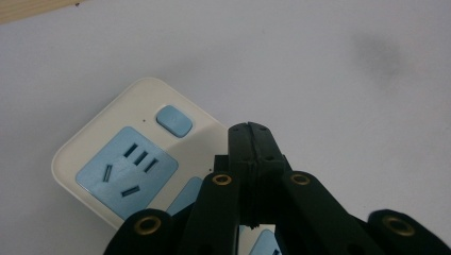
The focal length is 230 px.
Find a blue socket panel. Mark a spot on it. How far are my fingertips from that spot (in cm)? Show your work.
Where the fingertips would meet: at (245, 142), depth ≈ 11.4 cm
Blue socket panel: at (128, 172), depth ≈ 10.7 cm
Ahead = object depth − fingertip depth = 10.7 − 11.4 = -0.7 cm
Right of the fingertips ≈ -5.5 cm
Down from the fingertips ≈ 1.4 cm
Distance = √(ahead² + right² + down²) = √((-0.7)² + (-5.5)² + 1.4²) = 5.7 cm
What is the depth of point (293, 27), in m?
0.207
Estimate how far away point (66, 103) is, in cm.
14.3
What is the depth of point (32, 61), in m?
0.149
